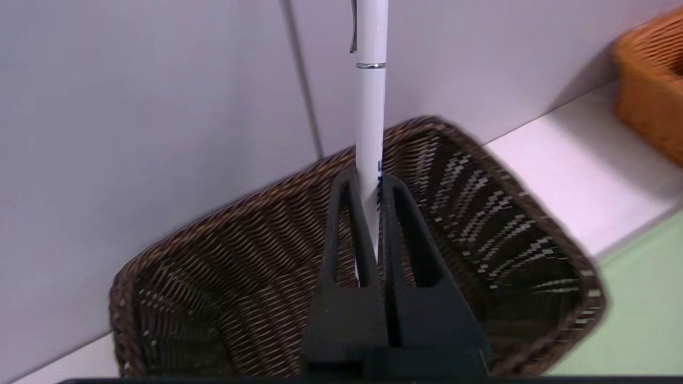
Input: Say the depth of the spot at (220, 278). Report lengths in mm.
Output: Close to 295 millimeters.
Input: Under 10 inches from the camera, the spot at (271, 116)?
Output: Yes
